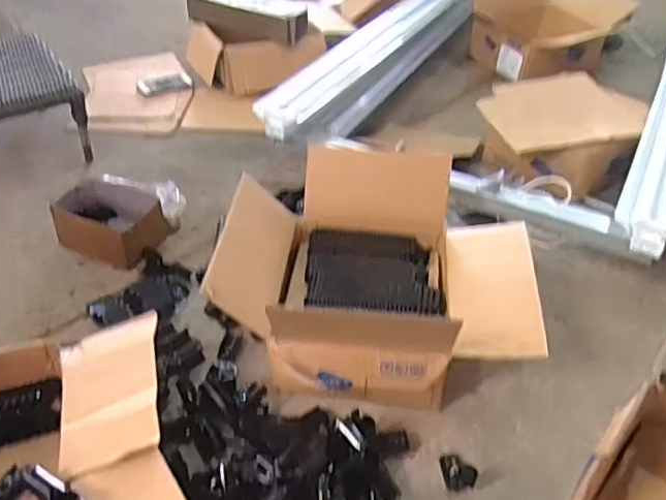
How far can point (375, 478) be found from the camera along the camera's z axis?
0.84 m

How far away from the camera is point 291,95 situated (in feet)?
4.42

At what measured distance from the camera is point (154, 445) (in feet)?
2.42

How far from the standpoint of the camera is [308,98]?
1.35 m

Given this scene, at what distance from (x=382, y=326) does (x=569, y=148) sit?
750 millimetres

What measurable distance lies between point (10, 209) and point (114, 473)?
34.09 inches

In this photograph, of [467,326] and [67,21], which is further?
[67,21]

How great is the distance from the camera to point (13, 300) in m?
1.14

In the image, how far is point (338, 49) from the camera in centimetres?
155.7

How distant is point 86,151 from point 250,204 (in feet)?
2.10

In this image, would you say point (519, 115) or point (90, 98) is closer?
point (519, 115)

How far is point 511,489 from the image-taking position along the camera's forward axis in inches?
35.75

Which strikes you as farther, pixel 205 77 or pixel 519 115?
pixel 205 77

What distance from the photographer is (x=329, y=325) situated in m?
0.89

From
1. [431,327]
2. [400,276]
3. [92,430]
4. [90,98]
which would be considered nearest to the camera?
[92,430]

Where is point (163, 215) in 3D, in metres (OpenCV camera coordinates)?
(-0.357, -0.073, 1.281)

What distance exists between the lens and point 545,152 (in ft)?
4.66

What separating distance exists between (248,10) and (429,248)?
99.2cm

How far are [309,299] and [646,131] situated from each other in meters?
0.79

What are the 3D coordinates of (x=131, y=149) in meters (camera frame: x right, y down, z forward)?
(-0.515, -0.257, 1.551)

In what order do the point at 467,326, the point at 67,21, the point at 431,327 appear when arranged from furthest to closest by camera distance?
the point at 67,21 → the point at 467,326 → the point at 431,327

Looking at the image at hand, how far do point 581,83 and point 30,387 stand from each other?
4.566 ft

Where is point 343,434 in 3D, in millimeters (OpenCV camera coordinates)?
(14, 263, 884)
